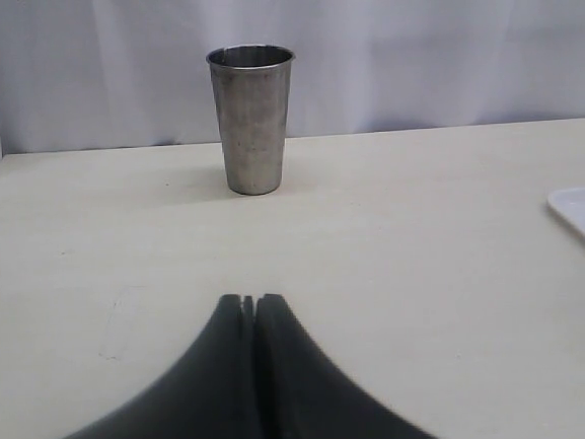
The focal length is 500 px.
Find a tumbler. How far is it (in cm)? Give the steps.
Pixel: (251, 116)
Opposite edges: (249, 45), (249, 195)
Size in pixels = 195 - 45 = 150 px
Actual size ≈ 16.0 cm
Distance = focal length * actual size / size in pixels = 500 * 16.0 / 150 = 53.3 cm
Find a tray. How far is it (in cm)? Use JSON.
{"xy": [570, 208], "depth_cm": 50.2}
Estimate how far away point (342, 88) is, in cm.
66.2
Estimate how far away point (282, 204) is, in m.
0.53
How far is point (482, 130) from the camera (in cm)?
68.5
